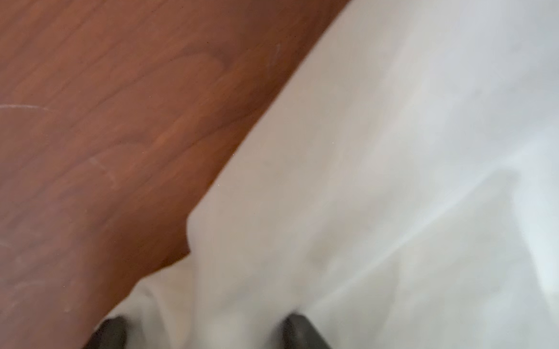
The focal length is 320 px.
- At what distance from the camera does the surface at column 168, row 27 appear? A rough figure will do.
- Roughly 0.09 metres.
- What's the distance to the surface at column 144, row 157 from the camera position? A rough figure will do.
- I'd say 0.09 metres.
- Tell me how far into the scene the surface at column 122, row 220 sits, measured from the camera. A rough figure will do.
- Roughly 0.09 metres.
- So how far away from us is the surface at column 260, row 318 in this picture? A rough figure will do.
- Somewhere near 0.09 metres.
